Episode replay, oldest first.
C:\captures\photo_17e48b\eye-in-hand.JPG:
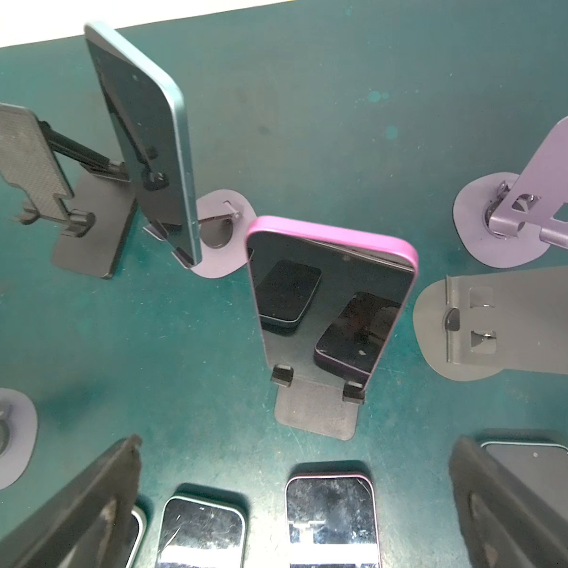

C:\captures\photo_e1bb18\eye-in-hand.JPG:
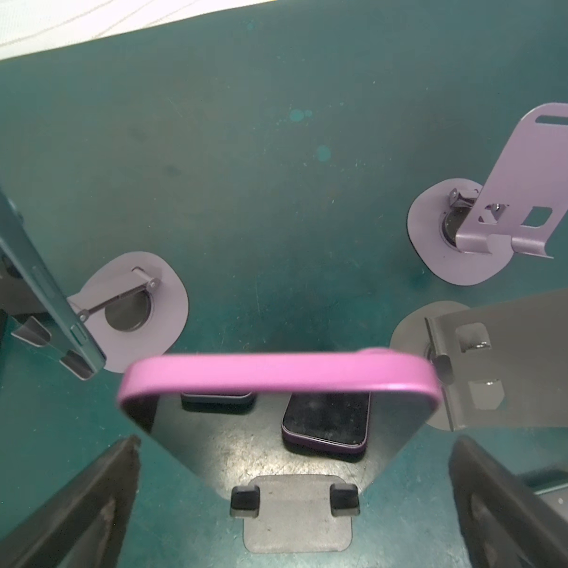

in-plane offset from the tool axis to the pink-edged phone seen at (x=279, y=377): Left by 0.2 centimeters, up by 4.2 centimeters
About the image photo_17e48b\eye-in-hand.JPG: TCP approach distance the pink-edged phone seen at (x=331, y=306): 6.7 centimeters
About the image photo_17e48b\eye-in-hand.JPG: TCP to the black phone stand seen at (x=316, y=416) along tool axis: 12.7 centimeters
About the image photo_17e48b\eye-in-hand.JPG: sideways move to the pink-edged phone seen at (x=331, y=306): Right by 1.9 centimeters
